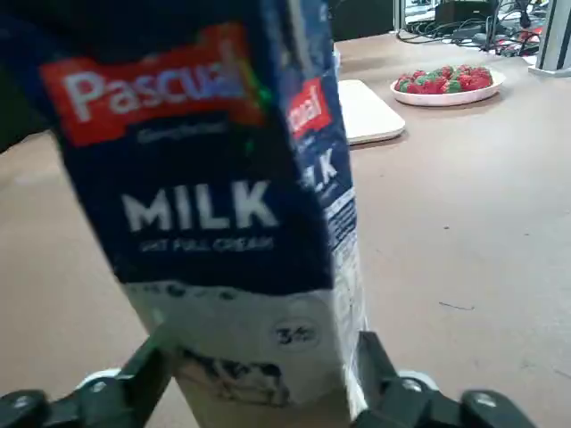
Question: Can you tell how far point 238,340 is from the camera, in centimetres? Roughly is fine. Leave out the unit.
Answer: 11

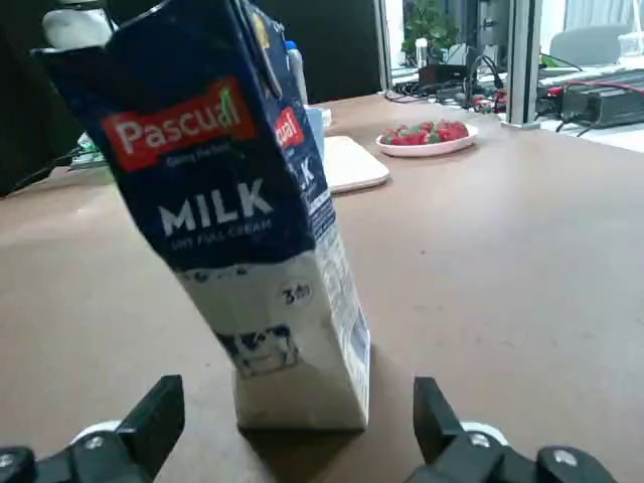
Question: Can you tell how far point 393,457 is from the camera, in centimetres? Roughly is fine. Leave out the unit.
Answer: 18

